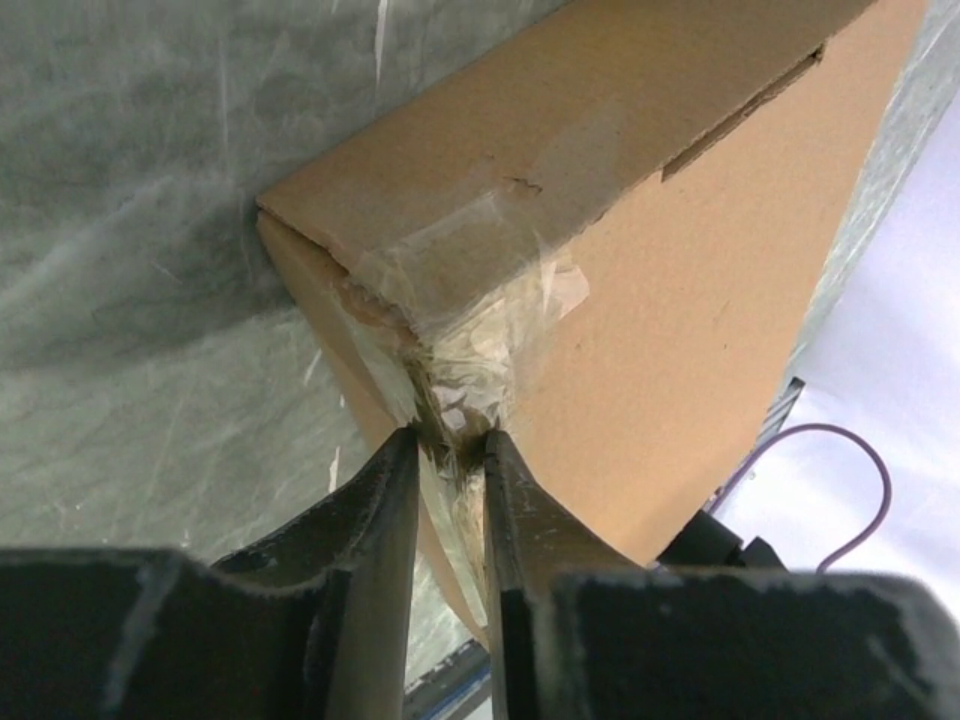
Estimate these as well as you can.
<question>Please report the distance between the lens and the box seen at 548,248.
Options: 11.7 cm | 48.5 cm | 23.8 cm</question>
<answer>11.7 cm</answer>
<question>L/R offset to the box seen at 548,248 from the tips (centimeters)?</question>
<answer>Right: 1.9 cm.</answer>
